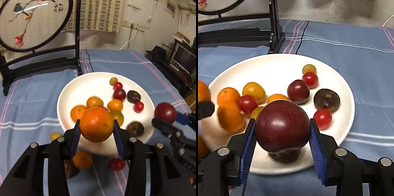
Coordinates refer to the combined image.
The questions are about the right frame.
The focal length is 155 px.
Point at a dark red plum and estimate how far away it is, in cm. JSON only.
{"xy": [282, 126], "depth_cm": 9.5}
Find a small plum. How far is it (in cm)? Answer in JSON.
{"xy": [298, 91], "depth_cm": 24.7}
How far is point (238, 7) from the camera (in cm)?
106.3
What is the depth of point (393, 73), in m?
0.303
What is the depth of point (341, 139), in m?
0.174
